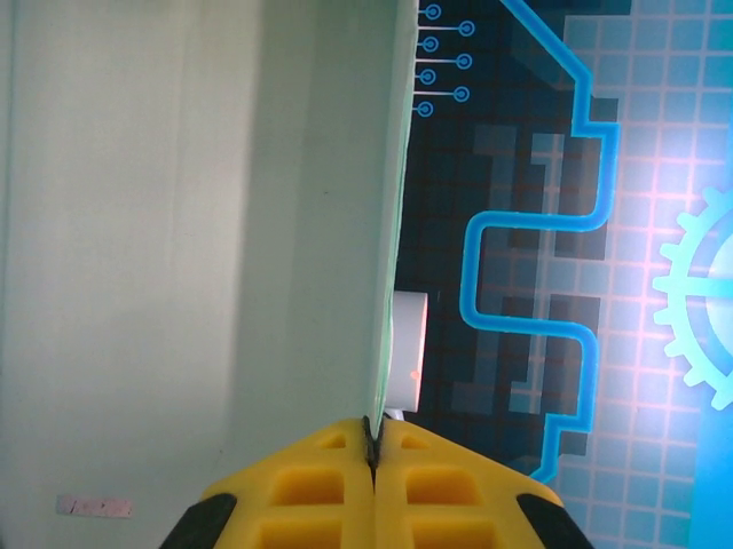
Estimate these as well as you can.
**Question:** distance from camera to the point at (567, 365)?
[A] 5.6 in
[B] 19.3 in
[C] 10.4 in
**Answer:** B

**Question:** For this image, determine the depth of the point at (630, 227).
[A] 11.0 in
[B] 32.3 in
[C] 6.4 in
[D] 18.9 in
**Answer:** D

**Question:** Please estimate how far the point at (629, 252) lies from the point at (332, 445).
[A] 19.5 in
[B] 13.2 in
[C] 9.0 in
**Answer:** A

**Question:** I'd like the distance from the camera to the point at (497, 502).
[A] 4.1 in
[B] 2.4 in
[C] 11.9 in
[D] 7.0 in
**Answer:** B

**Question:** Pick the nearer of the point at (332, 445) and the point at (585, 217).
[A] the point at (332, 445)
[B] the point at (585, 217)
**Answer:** A

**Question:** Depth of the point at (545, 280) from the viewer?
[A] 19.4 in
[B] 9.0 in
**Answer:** A

